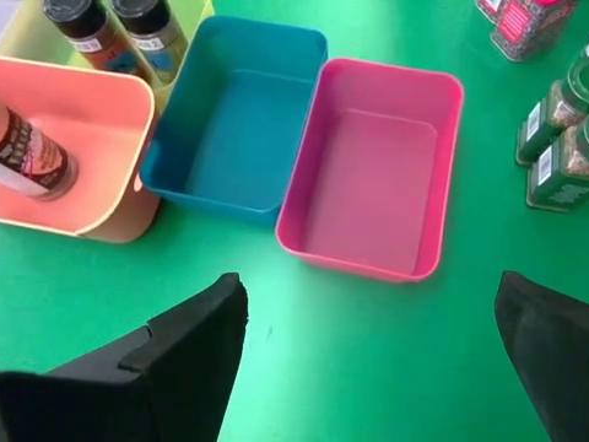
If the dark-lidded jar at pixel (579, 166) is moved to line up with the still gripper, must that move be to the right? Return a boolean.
False

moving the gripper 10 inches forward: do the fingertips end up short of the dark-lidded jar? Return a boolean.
False

